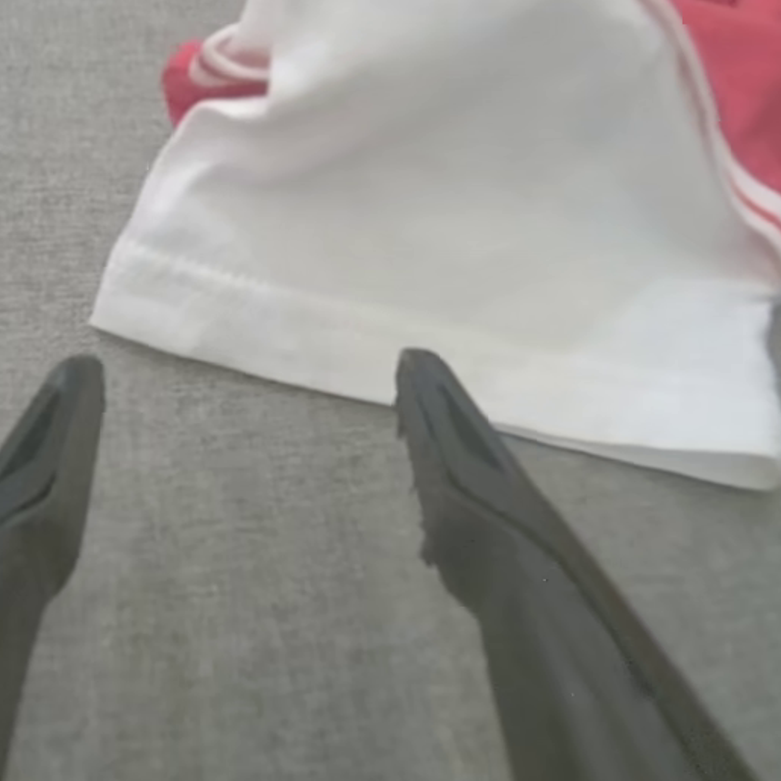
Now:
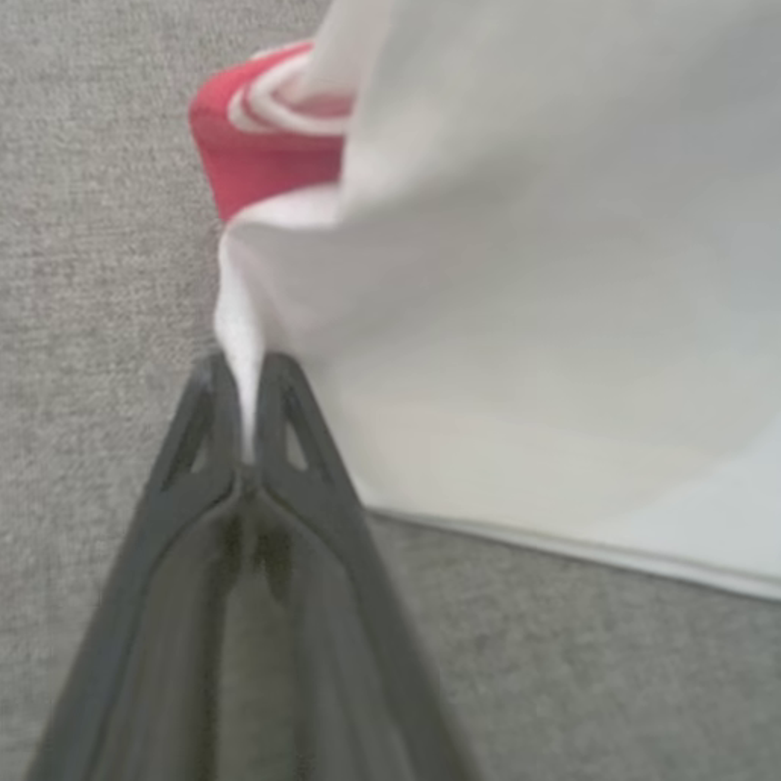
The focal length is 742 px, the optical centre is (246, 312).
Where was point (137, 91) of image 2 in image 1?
[123, 80]
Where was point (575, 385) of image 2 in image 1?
[438, 294]
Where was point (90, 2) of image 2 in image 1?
[89, 13]
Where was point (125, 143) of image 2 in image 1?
[112, 116]
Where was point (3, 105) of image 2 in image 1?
[20, 85]
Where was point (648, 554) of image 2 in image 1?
[485, 412]
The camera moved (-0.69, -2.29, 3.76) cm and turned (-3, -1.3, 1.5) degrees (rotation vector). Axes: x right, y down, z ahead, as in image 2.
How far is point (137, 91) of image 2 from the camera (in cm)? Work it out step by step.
Same point in image 1: (123, 80)
Lens distortion: small
Corrected for the turn = (123, 80) rotated by (3, 1.3, -1.5) degrees = (132, 41)
Disparity in y = 41 - 91 = -50 px
Pixels from centre = 41 - 312 = -271 px
Depth = (focal length * move down - pixels from centre * move ahead) / disparity = (742 * (-2.29) - (-271) * 3.76) / (-50) = (-1699.18 - (-1018.96)) / (-50) = -680.22 / (-50) = 13.6 cm
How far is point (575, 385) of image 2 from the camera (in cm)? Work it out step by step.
Same point in image 1: (438, 294)
Lens distortion: small
Corrected for the turn = (438, 294) rotated by (3, 1.3, -1.5) degrees = (456, 250)
Disparity in y = 250 - 385 = -135 px
Pixels from centre = 250 - 312 = -62 px
Depth = (focal length * move down - pixels from centre * move ahead) / disparity = (742 * (-2.29) - (-62) * 3.76) / (-135) = (-1699.18 - (-233.12)) / (-135) = -1466.06 / (-135) = 10.9 cm
